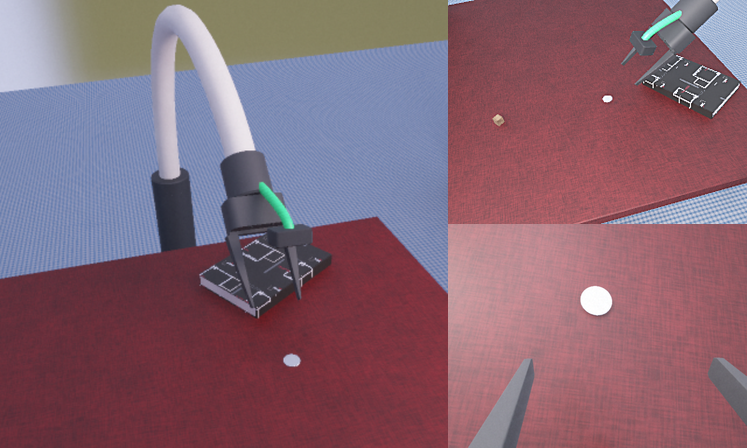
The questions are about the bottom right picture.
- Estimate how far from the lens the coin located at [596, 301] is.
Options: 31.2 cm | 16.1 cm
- 16.1 cm
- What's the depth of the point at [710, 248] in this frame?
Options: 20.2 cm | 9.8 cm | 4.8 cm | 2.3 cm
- 20.2 cm
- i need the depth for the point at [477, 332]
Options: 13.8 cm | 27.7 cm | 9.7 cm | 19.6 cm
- 13.8 cm
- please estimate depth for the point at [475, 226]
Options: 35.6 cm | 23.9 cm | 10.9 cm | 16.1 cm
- 16.1 cm
